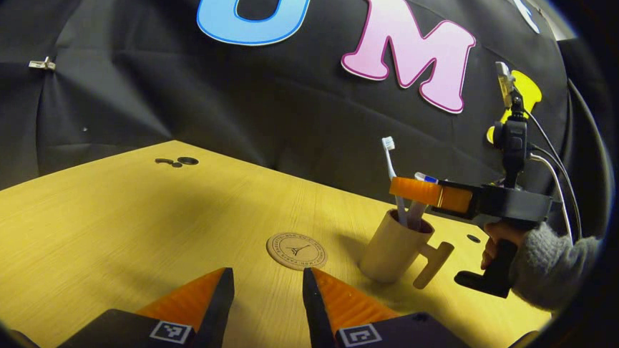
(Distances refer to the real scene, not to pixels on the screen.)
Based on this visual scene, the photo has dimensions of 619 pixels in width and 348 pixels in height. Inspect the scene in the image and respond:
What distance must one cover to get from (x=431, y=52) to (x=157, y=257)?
721 mm

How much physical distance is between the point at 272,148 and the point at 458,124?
521 mm

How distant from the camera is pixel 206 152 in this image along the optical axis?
0.598m

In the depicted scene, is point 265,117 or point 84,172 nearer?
point 84,172

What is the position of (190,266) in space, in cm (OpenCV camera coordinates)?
(-12.9, 12.0, 21.3)

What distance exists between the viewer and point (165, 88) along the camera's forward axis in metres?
0.495

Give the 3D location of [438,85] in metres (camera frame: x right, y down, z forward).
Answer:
(0.342, -0.251, 0.485)

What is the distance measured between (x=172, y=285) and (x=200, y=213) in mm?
164

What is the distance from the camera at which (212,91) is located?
1.707 feet

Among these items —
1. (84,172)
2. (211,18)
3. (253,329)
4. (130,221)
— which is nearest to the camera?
(253,329)

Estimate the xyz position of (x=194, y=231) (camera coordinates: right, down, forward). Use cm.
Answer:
(-15.4, 9.1, 27.5)

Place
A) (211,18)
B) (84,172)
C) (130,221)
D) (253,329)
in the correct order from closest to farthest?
1. (253,329)
2. (130,221)
3. (84,172)
4. (211,18)

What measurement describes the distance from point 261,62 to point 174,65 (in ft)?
0.799

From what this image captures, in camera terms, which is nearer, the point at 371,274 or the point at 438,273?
the point at 371,274

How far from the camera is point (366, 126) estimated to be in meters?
0.550

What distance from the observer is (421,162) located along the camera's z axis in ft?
1.881

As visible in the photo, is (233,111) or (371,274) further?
(233,111)

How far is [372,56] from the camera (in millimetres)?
471

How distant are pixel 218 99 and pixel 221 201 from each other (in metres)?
0.325

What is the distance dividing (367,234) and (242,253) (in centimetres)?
25.4

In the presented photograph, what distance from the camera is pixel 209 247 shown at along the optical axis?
10.10 inches

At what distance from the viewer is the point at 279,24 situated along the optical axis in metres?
0.433

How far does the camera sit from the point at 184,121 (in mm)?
560
